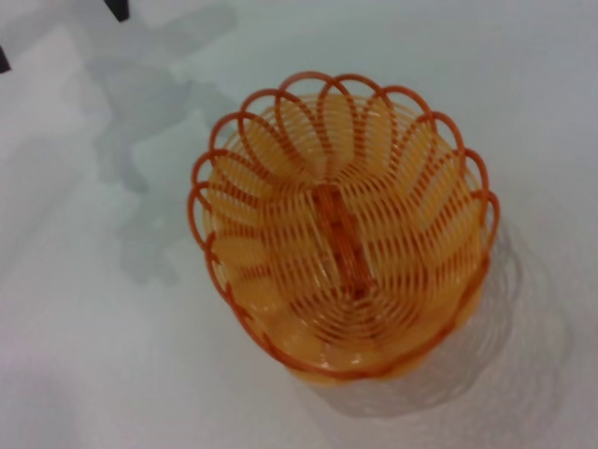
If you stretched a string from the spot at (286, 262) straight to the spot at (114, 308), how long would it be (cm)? 10.5 centimeters
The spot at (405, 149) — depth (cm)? 30.4 centimeters
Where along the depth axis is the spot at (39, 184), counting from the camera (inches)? 15.5 inches
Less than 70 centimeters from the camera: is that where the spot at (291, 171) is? Yes
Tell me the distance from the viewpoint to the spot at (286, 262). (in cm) 28.4 centimeters
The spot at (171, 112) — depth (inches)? 16.6 inches
